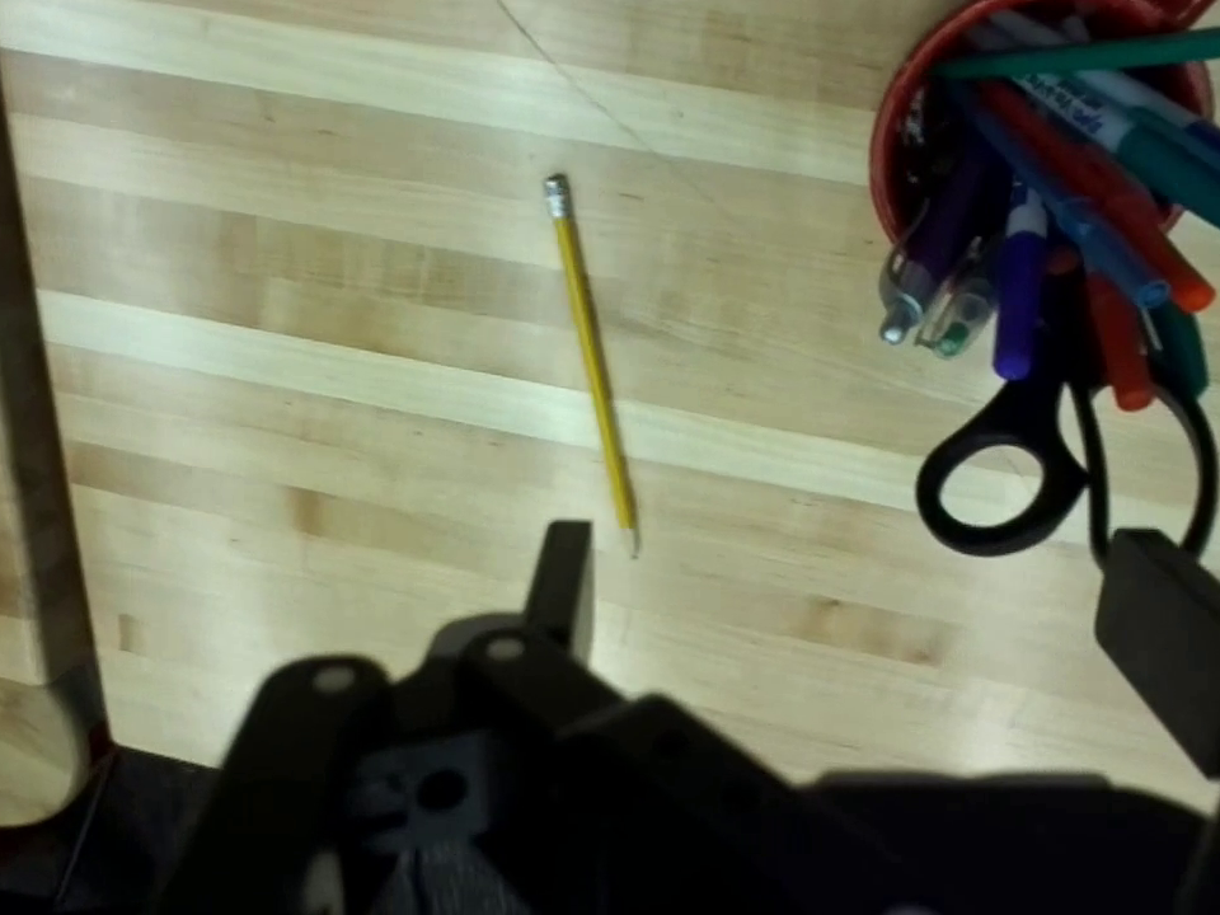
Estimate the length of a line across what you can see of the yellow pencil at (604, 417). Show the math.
Real size ≈ 17.8 cm
Edges: (553, 173), (634, 556)
Apparent size = √((634 − 553)² + (556 − 173)²) = 391 px
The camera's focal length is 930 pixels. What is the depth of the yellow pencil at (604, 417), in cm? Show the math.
Distance = focal length × real size ÷ apparent size = 930 × 17.8 ÷ 391 = 42.3 cm
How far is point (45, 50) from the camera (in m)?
0.39
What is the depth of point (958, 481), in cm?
40.6
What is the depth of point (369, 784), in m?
0.10
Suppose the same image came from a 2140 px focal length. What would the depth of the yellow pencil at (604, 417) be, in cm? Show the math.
Distance = focal length × real size ÷ apparent size = 2140 × 17.8 ÷ 391 = 97.4 cm
